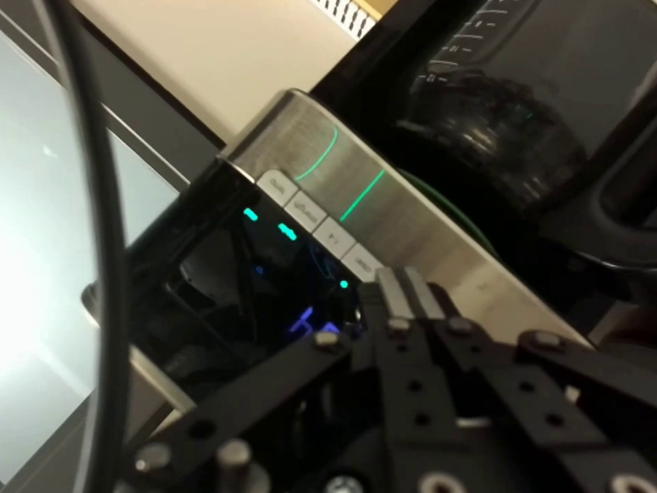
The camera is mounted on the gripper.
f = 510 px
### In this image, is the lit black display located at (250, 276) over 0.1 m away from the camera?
Yes.

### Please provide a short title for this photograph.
Gripper Near an Appliance Control Panel

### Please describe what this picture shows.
A dark mechanical gripper extends towards the row of buttons on a black and brushed-metal appliance, with a dark, glossy container beside it and a black cable in the foreground.

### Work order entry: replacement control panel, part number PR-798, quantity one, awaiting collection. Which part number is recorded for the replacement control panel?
The recorded part number is PR-798.

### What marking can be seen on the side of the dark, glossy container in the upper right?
It bears a scale of short, pale lines with numbers beside them.

